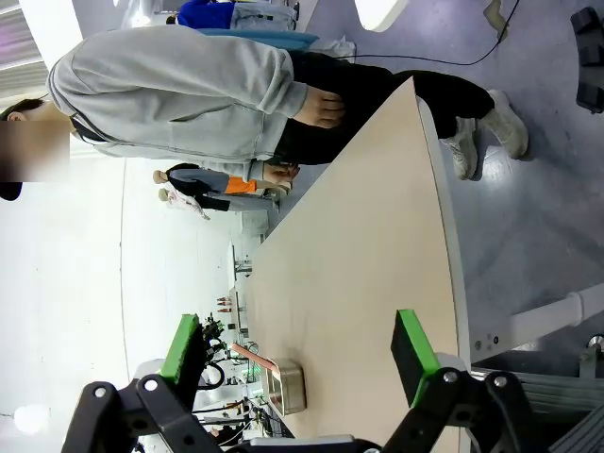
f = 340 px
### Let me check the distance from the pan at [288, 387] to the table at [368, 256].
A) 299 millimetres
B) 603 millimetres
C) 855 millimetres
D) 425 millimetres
D)

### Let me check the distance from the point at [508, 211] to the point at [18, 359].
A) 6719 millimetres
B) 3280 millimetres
A)

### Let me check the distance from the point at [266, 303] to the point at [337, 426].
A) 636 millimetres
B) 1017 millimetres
A)

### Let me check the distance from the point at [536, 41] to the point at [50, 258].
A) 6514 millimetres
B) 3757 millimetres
A)

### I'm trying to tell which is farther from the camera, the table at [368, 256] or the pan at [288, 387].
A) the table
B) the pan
B)

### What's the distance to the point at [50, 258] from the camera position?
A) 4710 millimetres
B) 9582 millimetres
A)

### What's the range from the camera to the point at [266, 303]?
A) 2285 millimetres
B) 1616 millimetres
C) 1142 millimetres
C)

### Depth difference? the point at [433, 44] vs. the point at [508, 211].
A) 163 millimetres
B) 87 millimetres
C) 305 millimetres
C)

